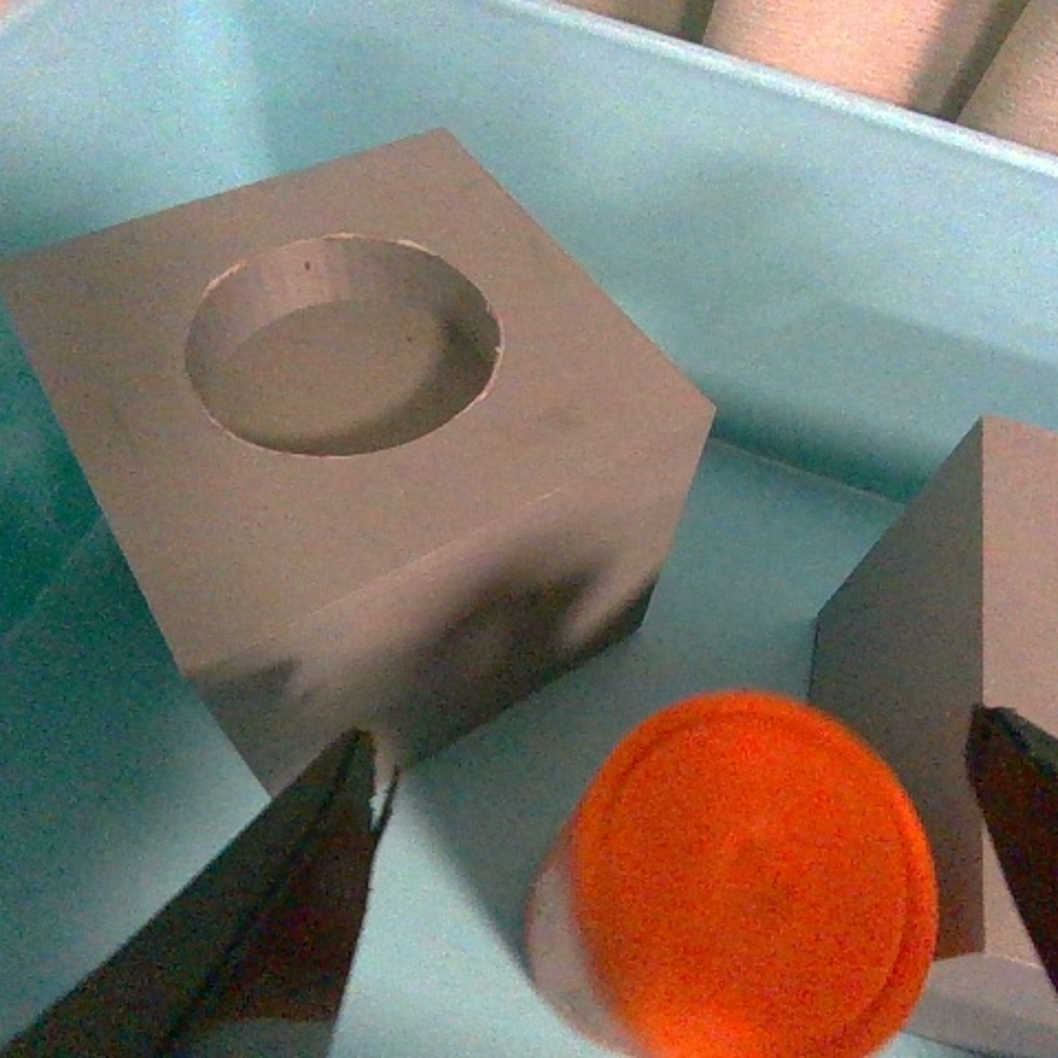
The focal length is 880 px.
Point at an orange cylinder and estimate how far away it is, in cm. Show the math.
Location: (757, 869)
Edges: (569, 875), (933, 875)
Size in the image = 933 - 569 = 364 px
Physical size ≈ 4.5 cm
Depth = focal length · physical size / size in the image = 880 · 4.5 / 364 = 10.9 cm
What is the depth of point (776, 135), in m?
0.178
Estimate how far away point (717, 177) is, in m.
0.189
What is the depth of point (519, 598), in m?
0.156
